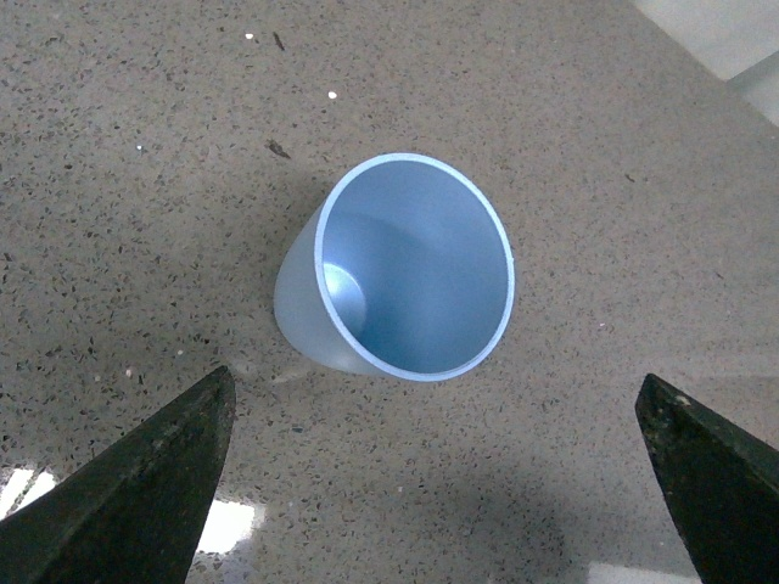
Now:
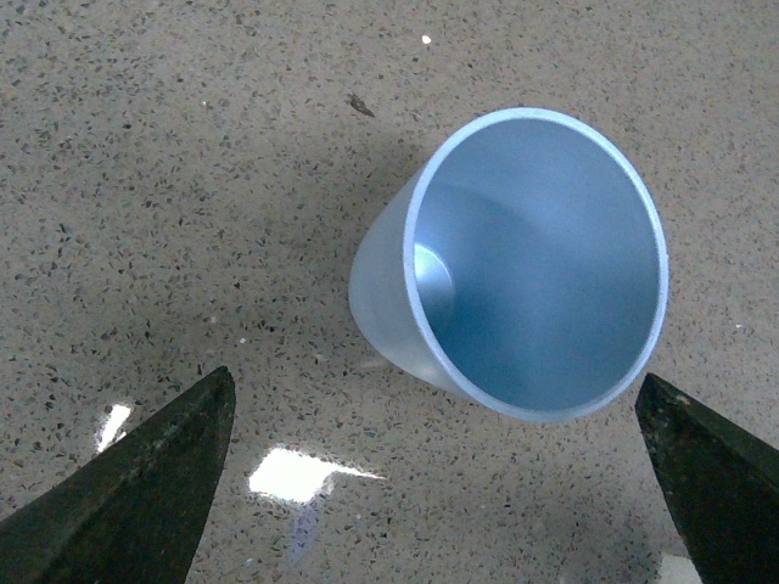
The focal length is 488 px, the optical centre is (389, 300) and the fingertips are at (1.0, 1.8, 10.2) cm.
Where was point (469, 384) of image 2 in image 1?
[378, 360]
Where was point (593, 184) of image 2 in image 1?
[458, 208]
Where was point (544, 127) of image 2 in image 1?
[417, 167]
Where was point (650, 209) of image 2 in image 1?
[496, 228]
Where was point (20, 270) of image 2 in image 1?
out of view
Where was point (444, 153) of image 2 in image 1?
[341, 188]
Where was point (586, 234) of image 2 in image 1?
[458, 245]
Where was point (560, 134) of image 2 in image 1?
[430, 172]
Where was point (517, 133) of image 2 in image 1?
[397, 171]
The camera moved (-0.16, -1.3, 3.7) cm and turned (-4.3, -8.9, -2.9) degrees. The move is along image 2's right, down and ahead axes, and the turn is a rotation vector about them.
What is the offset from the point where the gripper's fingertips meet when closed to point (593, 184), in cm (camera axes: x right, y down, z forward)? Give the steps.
Match in image 1: (458, 208)
Lens distortion: small
Corrected for the turn = (458, 208) rotated by (4.3, 8.9, 2.9) degrees = (546, 171)
Disparity in x = 546 − 593 = -47 px
Pixels from centre = 546 − 389 = 157 px
Depth = (focal length × move right − pixels from centre × move ahead) ÷ disparity = (488 × (-0.16) − 157 × 3.7) ÷ (-47) = (-78.08 − 580.9) ÷ (-47) = -658.98 ÷ (-47) = 14.0 cm
Right of the camera = (x − centre x) × depth ÷ focal length = (593 − 389) × 14.0 ÷ 488 = 5.9 cm
Down from the camera = (y − centre y) × depth ÷ focal length = (184 − 300) × 14.0 ÷ 488 = -3.3 cm
From the fingertips = (right, down, depth) − fingertips = (5.9, -3.3, 14.0) − (1.0, 1.8, 10.2) = (4.9, -5.1, 3.8) cm
If I closed now, would that point be between the fingertips? no
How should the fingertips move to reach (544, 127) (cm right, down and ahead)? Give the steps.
Match in image 1: (417, 167)
Lens distortion: small
Corrected for the turn = (417, 167) rotated by (4.3, 8.9, 2.9) degrees = (504, 127)
Disparity in x = 504 − 544 = -40 px
Pixels from centre = 504 − 389 = 115 px
Depth = (focal length × move right − pixels from centre × move ahead) ÷ disparity = (488 × (-0.16) − 115 × 3.7) ÷ (-40) = (-78.08 − 425.5) ÷ (-40) = -503.58 ÷ (-40) = 12.6 cm
Right of the camera = (x − centre x) × depth ÷ focal length = (544 − 389) × 12.6 ÷ 488 = 4.0 cm
Down from the camera = (y − centre y) × depth ÷ focal length = (127 − 300) × 12.6 ÷ 488 = -4.5 cm
From the fingertips = (right, down, depth) − fingertips = (4.0, -4.5, 12.6) − (1.0, 1.8, 10.2) = (3.0, -6.3, 2.4) cm
If I closed now, would that point be between the fingertips? no
